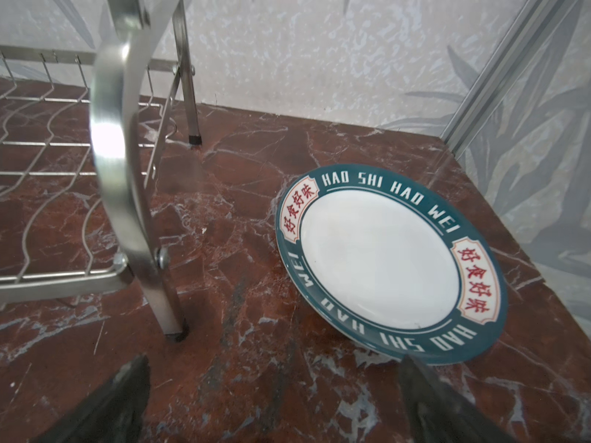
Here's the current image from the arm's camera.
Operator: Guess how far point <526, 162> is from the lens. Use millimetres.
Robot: Depth: 368 mm.
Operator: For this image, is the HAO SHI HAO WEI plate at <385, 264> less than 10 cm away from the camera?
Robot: no
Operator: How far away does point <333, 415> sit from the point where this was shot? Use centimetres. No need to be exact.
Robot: Point <333, 415> sits about 16 cm away.
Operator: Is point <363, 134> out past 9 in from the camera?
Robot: yes
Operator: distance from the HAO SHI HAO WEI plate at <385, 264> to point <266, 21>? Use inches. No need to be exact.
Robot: Around 14 in.
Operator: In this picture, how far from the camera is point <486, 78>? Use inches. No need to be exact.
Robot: That's 16 in.
